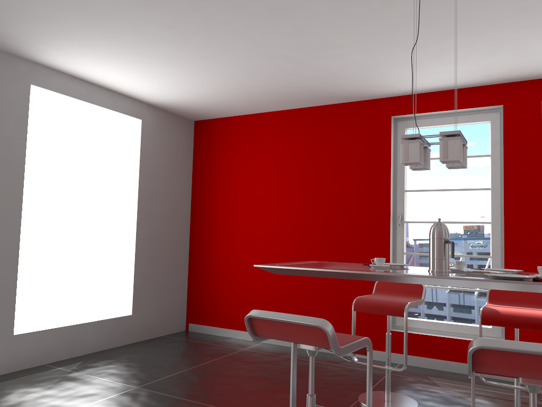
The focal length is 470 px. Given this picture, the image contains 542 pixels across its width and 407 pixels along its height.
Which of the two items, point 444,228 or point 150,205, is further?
point 150,205

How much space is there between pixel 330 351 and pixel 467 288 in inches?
112

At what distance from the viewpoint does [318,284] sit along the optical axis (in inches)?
194

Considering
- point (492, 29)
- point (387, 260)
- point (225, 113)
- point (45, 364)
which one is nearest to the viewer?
point (492, 29)

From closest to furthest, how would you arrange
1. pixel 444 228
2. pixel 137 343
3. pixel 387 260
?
pixel 444 228 < pixel 387 260 < pixel 137 343

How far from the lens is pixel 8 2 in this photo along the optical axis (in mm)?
2993

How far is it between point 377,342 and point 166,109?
3428mm

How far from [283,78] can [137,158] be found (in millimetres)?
1899

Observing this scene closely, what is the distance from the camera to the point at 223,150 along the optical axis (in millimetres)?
5673

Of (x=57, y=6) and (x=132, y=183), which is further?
(x=132, y=183)

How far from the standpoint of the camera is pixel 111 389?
349cm

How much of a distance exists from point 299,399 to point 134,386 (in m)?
1.26

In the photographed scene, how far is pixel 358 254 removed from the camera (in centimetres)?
475

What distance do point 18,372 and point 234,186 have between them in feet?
9.34

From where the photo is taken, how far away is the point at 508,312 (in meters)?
2.94

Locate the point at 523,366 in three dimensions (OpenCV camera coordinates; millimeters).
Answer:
(790, 510, 1471)

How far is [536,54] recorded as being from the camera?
356 cm

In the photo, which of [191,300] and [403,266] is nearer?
[403,266]

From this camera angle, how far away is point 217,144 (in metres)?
5.73

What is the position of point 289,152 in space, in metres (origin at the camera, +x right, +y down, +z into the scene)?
(0.21, -0.57, 5.23)

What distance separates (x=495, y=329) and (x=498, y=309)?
4.49 feet

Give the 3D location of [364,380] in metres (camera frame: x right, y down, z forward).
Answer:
(0.77, 1.47, 3.88)

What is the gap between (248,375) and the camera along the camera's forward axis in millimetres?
3924
